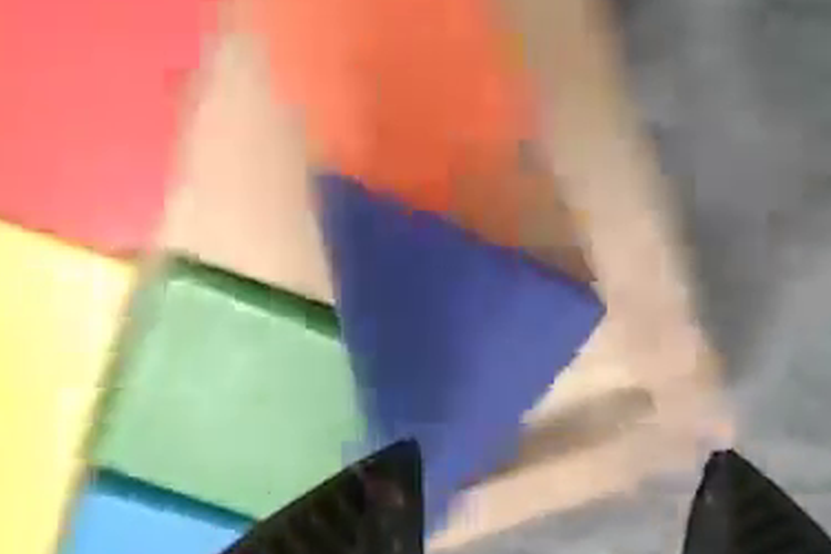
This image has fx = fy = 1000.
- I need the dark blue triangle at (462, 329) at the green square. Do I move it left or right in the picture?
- Left.
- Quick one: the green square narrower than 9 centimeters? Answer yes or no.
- Yes.
